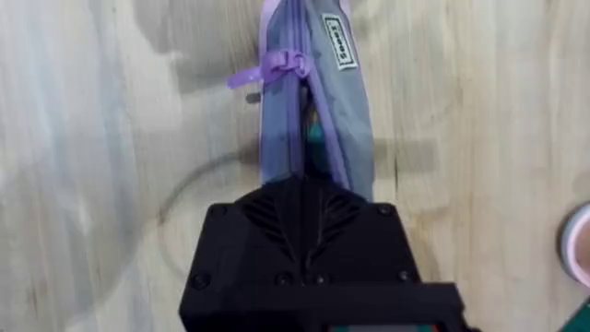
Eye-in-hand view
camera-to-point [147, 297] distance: 0.308m
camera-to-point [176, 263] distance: 0.305m
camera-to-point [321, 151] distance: 0.206m
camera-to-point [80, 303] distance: 0.308m
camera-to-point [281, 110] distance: 0.206m
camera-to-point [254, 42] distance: 0.288m
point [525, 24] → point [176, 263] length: 0.370m
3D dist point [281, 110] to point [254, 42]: 0.111m
